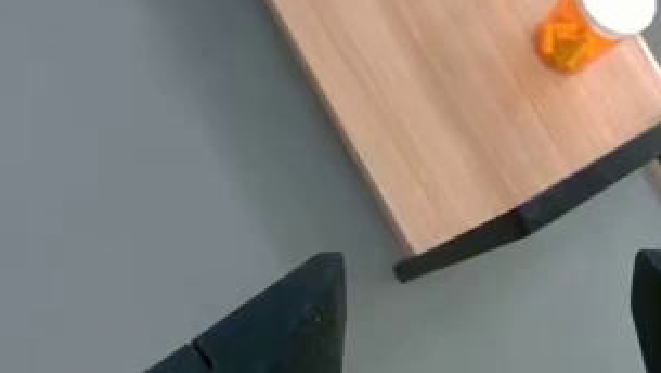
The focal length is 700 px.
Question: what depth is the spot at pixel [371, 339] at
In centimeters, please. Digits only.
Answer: 39.8

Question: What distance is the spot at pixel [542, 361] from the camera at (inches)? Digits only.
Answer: 16.1

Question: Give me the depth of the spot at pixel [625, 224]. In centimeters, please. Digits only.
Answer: 43.2

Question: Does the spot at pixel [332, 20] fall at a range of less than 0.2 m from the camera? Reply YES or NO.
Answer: NO

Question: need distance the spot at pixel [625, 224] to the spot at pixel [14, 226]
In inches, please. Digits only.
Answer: 13.8

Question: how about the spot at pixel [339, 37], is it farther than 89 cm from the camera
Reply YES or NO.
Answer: NO

